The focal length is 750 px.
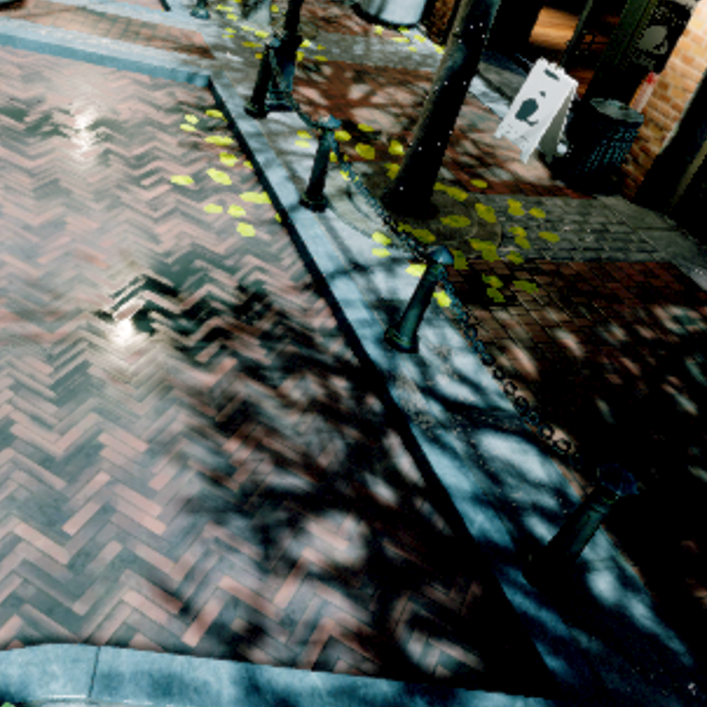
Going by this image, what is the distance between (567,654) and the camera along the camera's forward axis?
4014 millimetres

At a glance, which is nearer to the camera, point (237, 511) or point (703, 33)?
point (237, 511)

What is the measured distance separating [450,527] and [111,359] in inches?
95.4

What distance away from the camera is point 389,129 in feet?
29.8

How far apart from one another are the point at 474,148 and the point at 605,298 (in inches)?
119

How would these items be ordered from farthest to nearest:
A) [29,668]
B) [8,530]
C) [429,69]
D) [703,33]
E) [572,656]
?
[429,69], [703,33], [572,656], [8,530], [29,668]

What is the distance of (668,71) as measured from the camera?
28.2 ft

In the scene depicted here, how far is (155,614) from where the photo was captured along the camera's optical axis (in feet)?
11.9

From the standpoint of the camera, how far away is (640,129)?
8.95 m

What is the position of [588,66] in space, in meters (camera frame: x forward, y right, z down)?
(13.64, 4.01, -5.07)

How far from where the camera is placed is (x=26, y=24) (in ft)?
28.5

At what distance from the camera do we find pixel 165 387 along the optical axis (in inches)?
190

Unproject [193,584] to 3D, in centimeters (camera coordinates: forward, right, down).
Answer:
(381, -85, 118)

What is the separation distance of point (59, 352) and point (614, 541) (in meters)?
3.67

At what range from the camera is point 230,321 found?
18.2ft

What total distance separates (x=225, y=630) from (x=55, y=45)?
7545 millimetres

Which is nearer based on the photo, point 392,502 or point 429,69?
point 392,502

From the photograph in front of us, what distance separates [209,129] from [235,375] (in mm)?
4025

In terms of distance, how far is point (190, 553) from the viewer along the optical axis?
3940 millimetres

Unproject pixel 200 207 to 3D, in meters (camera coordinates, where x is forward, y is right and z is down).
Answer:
(6.72, -1.45, -1.36)

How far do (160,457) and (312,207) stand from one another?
329 centimetres

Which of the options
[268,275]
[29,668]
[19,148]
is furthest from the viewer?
[19,148]

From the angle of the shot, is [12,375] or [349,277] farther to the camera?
[349,277]
